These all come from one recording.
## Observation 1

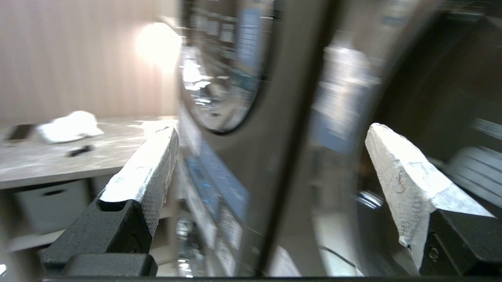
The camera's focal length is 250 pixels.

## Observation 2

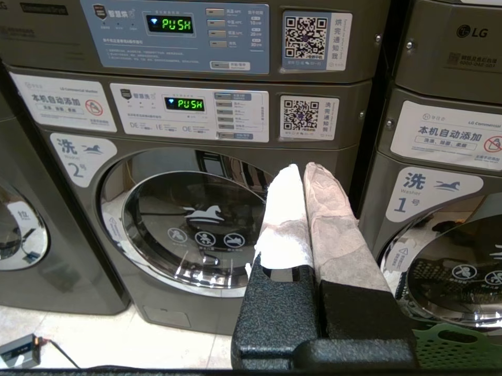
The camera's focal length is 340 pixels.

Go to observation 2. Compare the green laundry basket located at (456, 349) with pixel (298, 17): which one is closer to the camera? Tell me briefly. Pretty sure it's pixel (298, 17).
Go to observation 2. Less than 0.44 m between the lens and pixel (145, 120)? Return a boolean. false
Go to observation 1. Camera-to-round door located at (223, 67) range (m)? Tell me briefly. About 0.59 m from the camera.
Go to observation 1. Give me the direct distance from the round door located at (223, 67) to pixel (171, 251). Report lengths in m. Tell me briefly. 1.46 m
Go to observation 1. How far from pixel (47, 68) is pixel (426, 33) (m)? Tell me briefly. I'd say 1.56 m.
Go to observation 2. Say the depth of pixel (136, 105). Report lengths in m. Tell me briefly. Depth: 0.62 m.
